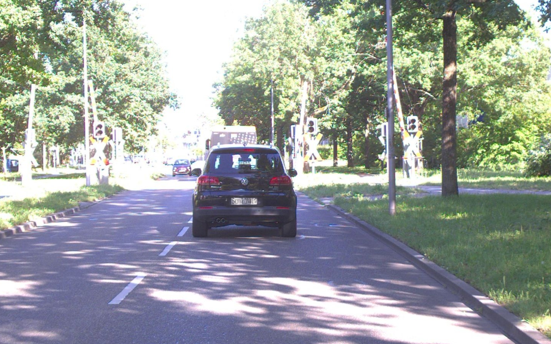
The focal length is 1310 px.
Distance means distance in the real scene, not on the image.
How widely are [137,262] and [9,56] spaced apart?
64.8 feet

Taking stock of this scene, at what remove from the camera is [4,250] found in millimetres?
21486

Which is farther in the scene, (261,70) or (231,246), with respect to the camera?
(261,70)

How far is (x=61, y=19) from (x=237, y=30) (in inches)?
1640

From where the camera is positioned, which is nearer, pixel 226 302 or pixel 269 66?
pixel 226 302

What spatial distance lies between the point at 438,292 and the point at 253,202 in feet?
26.1

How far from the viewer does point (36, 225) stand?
28192 millimetres

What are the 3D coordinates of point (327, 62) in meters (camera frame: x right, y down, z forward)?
(2.91, -6.06, 72.74)

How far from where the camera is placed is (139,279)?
1552cm

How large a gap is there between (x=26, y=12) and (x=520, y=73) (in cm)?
3893

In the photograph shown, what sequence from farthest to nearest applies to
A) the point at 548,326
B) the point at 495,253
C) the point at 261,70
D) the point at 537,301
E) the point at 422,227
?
1. the point at 261,70
2. the point at 422,227
3. the point at 495,253
4. the point at 537,301
5. the point at 548,326

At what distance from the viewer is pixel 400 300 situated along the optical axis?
13.6 meters

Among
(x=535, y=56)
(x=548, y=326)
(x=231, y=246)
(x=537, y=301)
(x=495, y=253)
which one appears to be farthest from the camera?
(x=535, y=56)

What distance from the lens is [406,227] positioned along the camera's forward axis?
22.9m

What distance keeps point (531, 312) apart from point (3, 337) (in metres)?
4.47

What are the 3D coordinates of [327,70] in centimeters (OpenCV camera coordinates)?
(290, -565, 7308)

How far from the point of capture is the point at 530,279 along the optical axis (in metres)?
13.6

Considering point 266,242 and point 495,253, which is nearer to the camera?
point 495,253

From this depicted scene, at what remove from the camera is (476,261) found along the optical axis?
53.0 feet

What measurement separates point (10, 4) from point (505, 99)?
4990cm

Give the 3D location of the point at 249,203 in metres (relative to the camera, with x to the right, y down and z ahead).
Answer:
(-0.43, 0.53, 22.00)

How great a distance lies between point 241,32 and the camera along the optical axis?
254ft

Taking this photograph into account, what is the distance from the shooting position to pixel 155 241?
870 inches
